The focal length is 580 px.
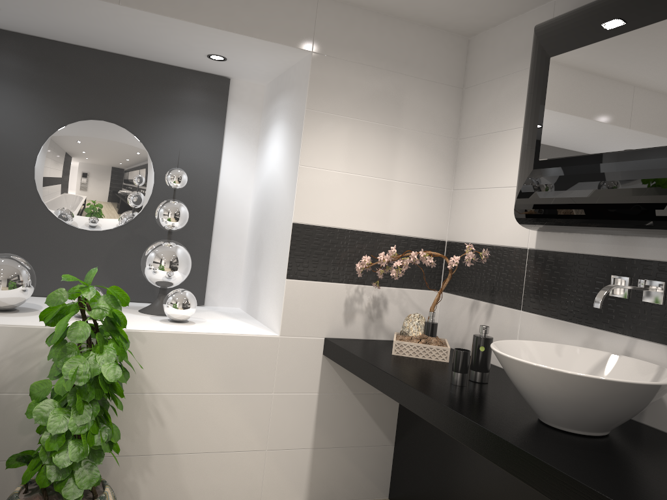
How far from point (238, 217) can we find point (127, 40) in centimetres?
118

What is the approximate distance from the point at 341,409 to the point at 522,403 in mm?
1143

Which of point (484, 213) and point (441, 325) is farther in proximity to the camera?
point (441, 325)

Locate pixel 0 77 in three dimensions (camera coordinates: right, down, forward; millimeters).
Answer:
(-1749, -806, 3037)

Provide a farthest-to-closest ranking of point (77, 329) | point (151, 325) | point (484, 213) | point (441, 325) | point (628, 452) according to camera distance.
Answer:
point (441, 325)
point (484, 213)
point (151, 325)
point (77, 329)
point (628, 452)

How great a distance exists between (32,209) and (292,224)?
146 centimetres

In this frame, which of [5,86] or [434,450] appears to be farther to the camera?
[5,86]

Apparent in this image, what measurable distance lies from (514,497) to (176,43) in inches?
102

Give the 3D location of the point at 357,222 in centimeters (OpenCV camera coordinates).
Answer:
(12, -4, 295)

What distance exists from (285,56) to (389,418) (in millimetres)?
1969

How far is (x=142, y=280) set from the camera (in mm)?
3347

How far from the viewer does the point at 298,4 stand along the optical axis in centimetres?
279

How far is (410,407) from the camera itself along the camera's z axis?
6.91 feet

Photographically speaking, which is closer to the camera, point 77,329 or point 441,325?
point 77,329

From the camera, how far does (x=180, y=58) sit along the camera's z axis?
321cm

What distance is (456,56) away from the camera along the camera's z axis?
10.3 ft

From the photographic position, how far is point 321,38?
284cm

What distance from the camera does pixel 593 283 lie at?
2.22m

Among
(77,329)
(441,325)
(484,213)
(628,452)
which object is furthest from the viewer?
(441,325)

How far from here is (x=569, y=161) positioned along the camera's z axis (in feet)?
6.76

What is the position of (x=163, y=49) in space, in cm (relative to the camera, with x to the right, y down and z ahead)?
(-91, -97, 308)

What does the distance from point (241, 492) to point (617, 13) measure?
8.42ft

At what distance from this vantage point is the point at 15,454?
2.19m
